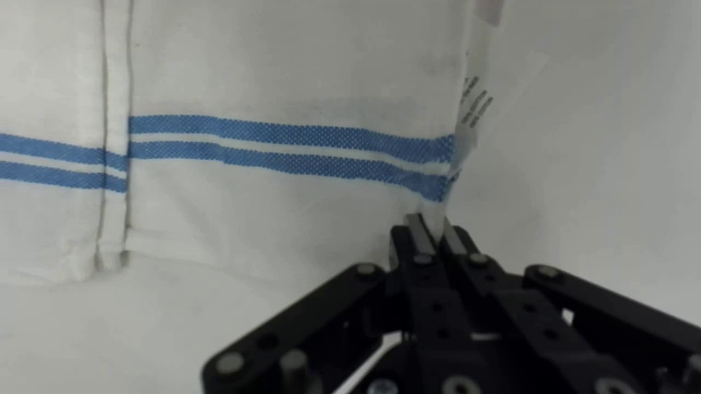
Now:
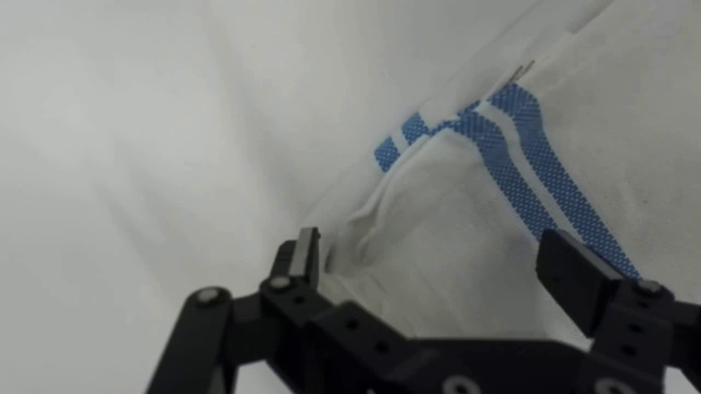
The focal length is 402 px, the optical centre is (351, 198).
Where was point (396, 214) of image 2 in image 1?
out of view
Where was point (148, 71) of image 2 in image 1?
out of view
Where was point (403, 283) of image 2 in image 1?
out of view
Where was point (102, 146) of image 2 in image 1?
out of view
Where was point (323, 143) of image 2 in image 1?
out of view
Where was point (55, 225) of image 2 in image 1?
out of view
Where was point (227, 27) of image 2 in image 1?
out of view
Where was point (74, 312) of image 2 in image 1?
out of view
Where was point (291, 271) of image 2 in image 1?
on the gripper
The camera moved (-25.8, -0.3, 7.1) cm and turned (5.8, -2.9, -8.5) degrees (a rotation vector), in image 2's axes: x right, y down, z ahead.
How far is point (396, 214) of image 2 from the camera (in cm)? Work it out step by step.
Match in image 1: out of view, so can't triangulate
Depth ≈ 18.2 cm
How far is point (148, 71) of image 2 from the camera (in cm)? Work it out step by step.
Match in image 1: out of view, so can't triangulate
Depth ≈ 18.9 cm
